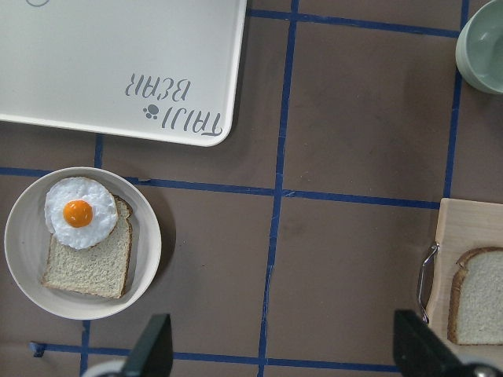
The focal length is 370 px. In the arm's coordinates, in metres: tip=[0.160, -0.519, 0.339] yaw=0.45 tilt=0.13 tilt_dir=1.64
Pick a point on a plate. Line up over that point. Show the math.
Plate: at (27, 237)
Going straight down, the gripper lands at: (251, 232)
Offset right in the picture ≈ -0.294 m
Offset up in the picture ≈ 0.003 m
Picture right, in the arm's axes = (cos(yaw), sin(yaw)) = (cos(0.45), sin(0.45)) = (0.900, 0.435)
Picture up, in the arm's axes = (-sin(yaw), cos(yaw)) = (-0.435, 0.900)
Move = offset right × picture right + offset up × picture up = -0.294 × (0.900, 0.435) + 0.003 × (-0.435, 0.900) = (-0.266, -0.125) m
New position = tip + move = (0.160, -0.519) + (-0.266, -0.125) = (-0.106, -0.644) m
Distance to move = √((-0.266)² + (-0.125)²) = 0.294 m
Already lined up (within 0.02 m)? 0.294 ≥ 0.02, so no
